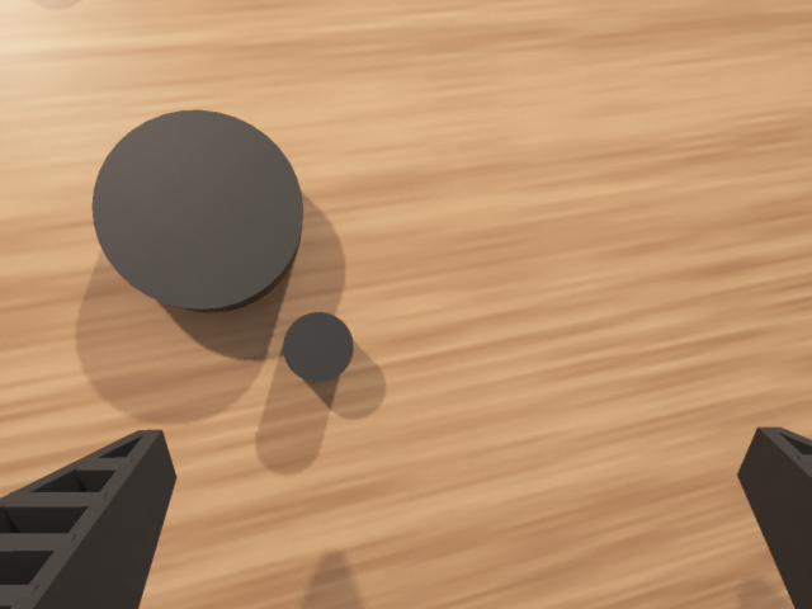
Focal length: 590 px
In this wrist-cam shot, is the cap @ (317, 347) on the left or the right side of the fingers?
left
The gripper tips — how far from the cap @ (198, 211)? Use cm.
9.2
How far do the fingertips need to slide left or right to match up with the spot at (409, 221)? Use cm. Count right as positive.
-0.9
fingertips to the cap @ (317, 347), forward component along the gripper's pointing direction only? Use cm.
4.9
